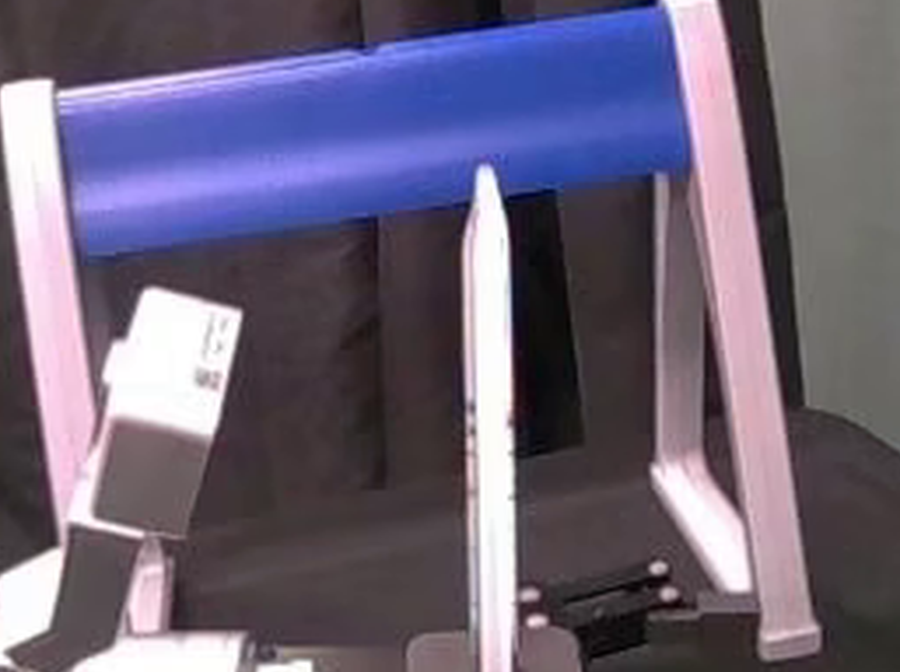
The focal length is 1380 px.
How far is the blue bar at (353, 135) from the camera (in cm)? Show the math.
Actual span ≈ 25.6 cm
Edge pixels: (66, 177), (676, 88)
Apparent span = √((676 - 66)² + (177 - 88)²) = 616 px
Distance from the camera = focal length × actual span / apparent span = 1380 × 25.6 / 616 = 57.4 cm
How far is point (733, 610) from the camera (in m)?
0.413
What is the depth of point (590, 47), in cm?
58.0
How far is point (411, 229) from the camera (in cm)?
111.5
